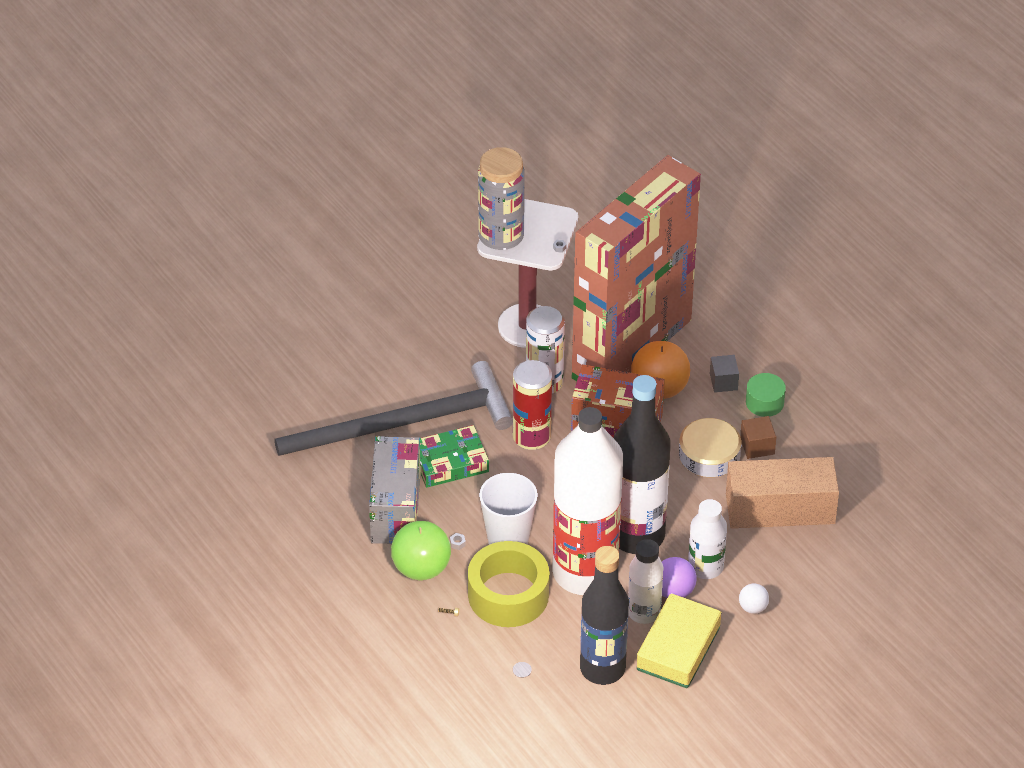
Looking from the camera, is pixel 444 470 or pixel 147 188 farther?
pixel 147 188

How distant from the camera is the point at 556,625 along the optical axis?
434.9cm

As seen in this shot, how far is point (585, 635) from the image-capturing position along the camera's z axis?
422.7 centimetres

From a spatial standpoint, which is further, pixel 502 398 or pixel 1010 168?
pixel 1010 168

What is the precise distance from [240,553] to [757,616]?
69.8 cm

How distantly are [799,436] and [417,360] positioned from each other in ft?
1.809

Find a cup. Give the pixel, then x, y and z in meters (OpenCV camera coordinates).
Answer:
(508, 507), at (-0.005, 0.166, 4.437)

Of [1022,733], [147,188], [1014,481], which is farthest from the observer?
[147,188]

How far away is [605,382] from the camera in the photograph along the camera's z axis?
14.882 feet

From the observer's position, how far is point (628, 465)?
4.301 meters

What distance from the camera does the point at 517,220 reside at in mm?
4500

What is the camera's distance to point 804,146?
4960 mm

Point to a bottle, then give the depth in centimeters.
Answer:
[585,500], 423.8 centimeters

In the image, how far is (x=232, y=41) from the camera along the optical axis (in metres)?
5.112

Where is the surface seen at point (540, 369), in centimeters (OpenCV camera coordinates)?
(3.9, -2.0, 447.4)

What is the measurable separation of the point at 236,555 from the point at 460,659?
0.349m

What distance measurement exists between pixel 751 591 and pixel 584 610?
266 mm

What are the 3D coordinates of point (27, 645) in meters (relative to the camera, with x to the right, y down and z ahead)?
(-0.636, 0.343, 4.324)

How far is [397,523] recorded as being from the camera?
14.461ft
